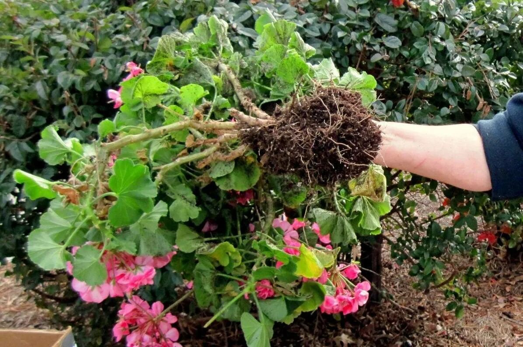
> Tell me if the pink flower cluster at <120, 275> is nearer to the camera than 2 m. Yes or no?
Yes
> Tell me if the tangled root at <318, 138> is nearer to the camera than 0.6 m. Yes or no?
No
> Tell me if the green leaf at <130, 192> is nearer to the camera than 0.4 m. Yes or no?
No
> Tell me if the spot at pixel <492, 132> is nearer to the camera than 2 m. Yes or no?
Yes
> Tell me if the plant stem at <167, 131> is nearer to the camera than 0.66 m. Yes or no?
No
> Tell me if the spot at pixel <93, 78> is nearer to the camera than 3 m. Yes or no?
Yes
